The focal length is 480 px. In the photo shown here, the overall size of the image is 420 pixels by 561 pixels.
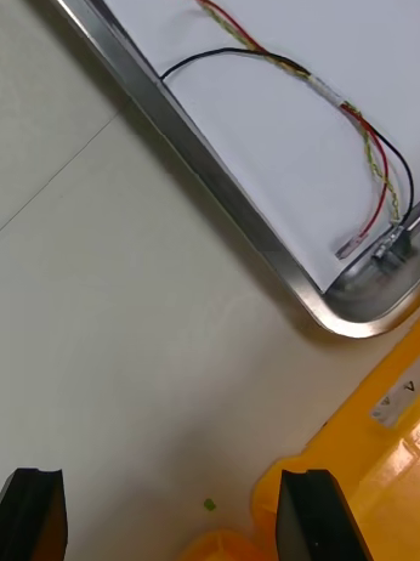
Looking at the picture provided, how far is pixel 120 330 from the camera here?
25.3 centimetres

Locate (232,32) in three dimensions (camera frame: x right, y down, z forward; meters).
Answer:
(0.012, -0.131, 0.246)

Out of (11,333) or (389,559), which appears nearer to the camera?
(11,333)

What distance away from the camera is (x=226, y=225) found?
262 mm

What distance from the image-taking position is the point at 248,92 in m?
0.254

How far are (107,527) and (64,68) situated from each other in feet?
0.797

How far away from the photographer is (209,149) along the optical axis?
243mm

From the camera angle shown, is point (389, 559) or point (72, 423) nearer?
point (72, 423)

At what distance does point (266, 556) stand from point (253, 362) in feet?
0.340

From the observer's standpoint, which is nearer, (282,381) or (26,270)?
(26,270)

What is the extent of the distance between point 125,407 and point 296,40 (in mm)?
219

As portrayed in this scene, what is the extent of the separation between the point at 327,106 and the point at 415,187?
0.238 ft

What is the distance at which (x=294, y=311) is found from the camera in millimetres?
281

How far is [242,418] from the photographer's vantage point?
281 mm

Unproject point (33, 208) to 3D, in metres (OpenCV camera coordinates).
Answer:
(-0.088, -0.036, 0.232)

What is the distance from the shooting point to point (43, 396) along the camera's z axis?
0.247 m

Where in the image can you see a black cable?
(219, 52)

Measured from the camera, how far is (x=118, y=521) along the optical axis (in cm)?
26.5
